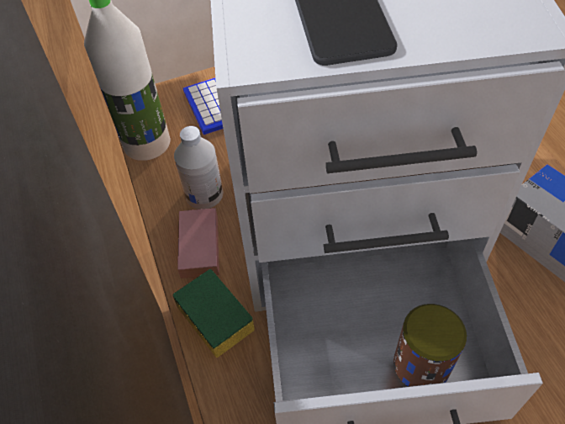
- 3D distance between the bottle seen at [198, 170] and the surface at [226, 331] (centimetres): 25
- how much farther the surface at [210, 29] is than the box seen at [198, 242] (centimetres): 52
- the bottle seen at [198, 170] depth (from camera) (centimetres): 90
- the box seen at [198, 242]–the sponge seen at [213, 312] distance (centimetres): 13
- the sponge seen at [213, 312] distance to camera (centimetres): 82
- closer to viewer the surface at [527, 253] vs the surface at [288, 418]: surface at [288, 418]
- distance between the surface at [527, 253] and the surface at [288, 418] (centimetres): 47
